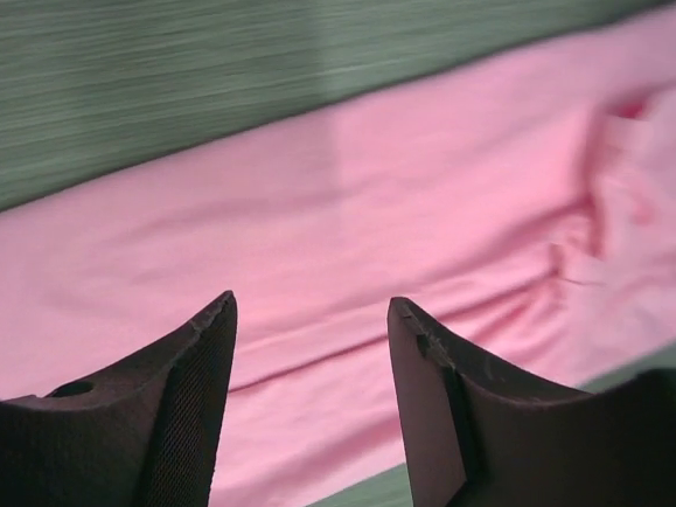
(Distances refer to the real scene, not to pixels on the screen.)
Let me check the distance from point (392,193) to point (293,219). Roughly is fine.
about 5 centimeters
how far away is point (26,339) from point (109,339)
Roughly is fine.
about 4 centimeters
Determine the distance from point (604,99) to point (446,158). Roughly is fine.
about 9 centimeters
